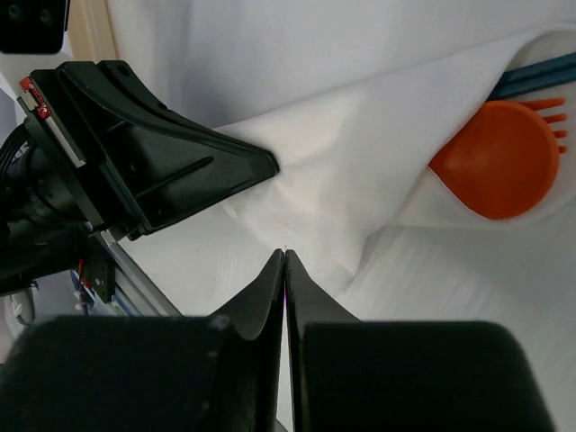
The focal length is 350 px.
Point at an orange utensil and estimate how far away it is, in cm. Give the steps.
Position in the image: (499, 164)
Opposite edges: (475, 114), (551, 186)
Span in the image = sqrt((551 - 475)**2 + (186 - 114)**2) = 105 px
True span ~ 3.8 cm
Depth = focal length * true span / span in the image = 350 * 3.8 / 105 = 12.7 cm
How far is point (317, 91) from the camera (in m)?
0.186
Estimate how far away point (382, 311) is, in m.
0.187
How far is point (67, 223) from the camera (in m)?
0.227
